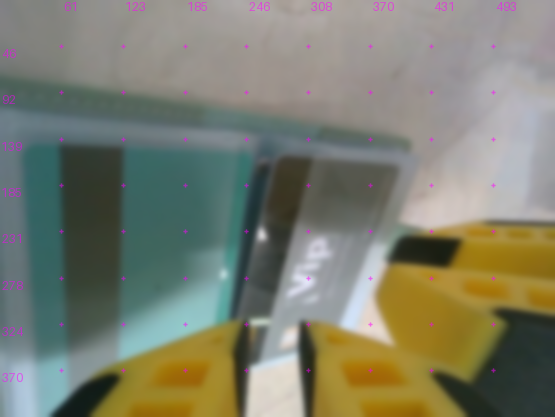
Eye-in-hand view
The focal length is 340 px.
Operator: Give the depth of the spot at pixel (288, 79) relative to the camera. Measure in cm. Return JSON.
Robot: {"value_cm": 11}
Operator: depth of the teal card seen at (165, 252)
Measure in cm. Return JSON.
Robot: {"value_cm": 9}
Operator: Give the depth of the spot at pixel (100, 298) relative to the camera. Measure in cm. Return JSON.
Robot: {"value_cm": 9}
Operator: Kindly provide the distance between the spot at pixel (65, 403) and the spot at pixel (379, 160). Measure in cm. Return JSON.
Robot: {"value_cm": 13}
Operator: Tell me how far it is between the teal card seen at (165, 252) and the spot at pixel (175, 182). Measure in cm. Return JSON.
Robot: {"value_cm": 2}
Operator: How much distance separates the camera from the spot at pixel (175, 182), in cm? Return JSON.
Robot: {"value_cm": 9}
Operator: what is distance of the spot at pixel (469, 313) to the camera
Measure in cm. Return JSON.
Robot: {"value_cm": 8}
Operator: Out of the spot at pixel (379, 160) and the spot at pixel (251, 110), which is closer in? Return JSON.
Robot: {"value": "spot at pixel (251, 110)"}
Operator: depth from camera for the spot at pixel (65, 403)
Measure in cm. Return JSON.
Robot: {"value_cm": 5}
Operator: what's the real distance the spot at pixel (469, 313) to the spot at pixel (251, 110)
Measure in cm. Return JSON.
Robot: {"value_cm": 8}
